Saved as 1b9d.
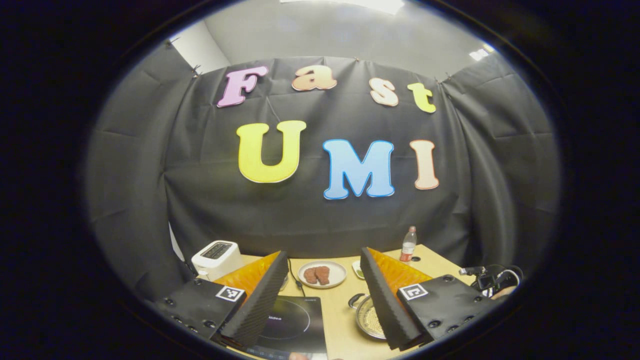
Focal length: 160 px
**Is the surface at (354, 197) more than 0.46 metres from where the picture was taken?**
Yes

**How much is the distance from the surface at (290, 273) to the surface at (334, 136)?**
0.775 metres

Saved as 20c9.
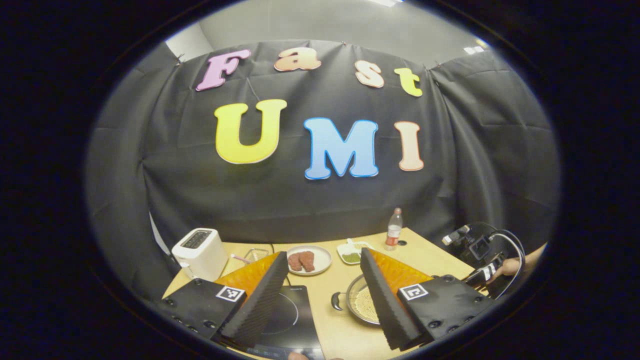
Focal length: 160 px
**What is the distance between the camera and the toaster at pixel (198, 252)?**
0.362 metres

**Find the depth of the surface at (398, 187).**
0.814 metres

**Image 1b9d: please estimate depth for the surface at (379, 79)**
0.746 metres

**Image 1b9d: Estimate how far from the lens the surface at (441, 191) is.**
0.792 metres

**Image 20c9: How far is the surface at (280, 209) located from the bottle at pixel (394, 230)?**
0.536 metres

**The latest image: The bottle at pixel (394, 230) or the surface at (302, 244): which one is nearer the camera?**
The bottle at pixel (394, 230)

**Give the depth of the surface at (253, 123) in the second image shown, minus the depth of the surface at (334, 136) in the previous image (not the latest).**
-0.108 metres

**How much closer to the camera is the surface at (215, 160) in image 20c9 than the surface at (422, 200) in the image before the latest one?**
0.172 metres

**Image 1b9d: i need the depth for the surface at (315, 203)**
0.748 metres

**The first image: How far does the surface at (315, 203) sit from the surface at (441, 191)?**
0.784 metres

